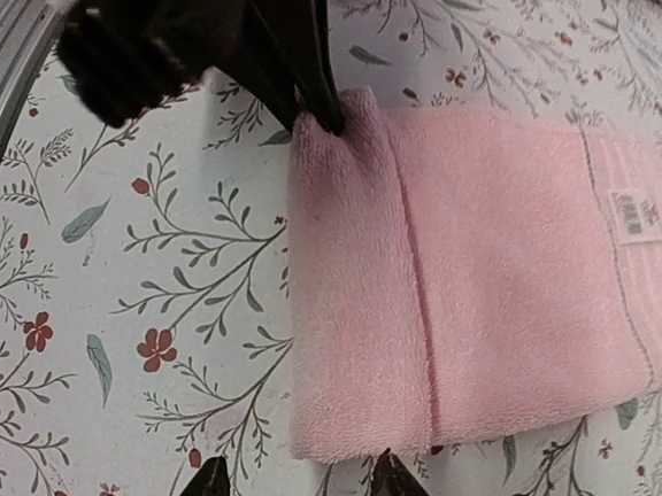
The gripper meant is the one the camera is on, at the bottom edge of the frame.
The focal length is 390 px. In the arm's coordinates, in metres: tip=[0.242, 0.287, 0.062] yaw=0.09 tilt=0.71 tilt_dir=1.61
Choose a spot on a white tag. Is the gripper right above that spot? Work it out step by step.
White tag: at (634, 209)
Spot straight below the gripper: (296, 449)
Gap right in the picture ≈ 0.196 m
Gap up in the picture ≈ 0.101 m
Picture right, in the arm's axes = (cos(yaw), sin(yaw)) = (cos(0.09), sin(0.09)) = (0.996, 0.090)
Picture up, in the arm's axes = (-sin(yaw), cos(yaw)) = (-0.090, 0.996)
Move = gap right · picture right + gap up · picture up = 0.196 · (0.996, 0.090) + 0.101 · (-0.090, 0.996) = (0.186, 0.118) m
Target = tip + move = (0.242, 0.287) + (0.186, 0.118) = (0.428, 0.405) m
Distance to move = √(0.186² + 0.118²) = 0.220 m
Lined up (within 0.02 m)? 0.220 ≥ 0.02, so no
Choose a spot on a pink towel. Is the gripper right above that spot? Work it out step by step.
Pink towel: at (476, 247)
Spot straight below the gripper: (296, 449)
Gap right in the picture ≈ 0.077 m
Gap up in the picture ≈ 0.075 m
Picture right, in the arm's axes = (cos(yaw), sin(yaw)) = (cos(0.09), sin(0.09)) = (0.996, 0.090)
Picture up, in the arm's axes = (-sin(yaw), cos(yaw)) = (-0.090, 0.996)
Move = gap right · picture right + gap up · picture up = 0.077 · (0.996, 0.090) + 0.075 · (-0.090, 0.996) = (0.070, 0.082) m
Target = tip + move = (0.242, 0.287) + (0.070, 0.082) = (0.312, 0.369) m
Distance to move = √(0.070² + 0.082²) = 0.108 m
Lined up (within 0.02 m)? 0.108 ≥ 0.02, so no
